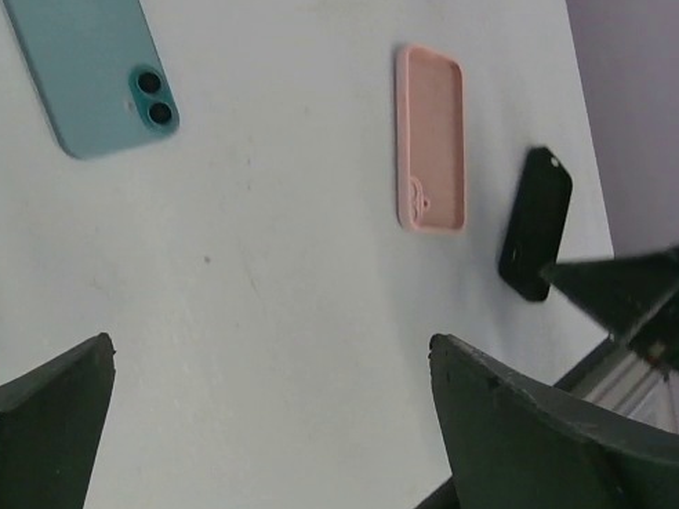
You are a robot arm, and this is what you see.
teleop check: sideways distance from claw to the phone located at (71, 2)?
left 10.7 cm
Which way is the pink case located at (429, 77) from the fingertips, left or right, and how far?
right 13.2 cm
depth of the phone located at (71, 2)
28.4 cm
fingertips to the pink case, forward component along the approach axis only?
33.8 cm
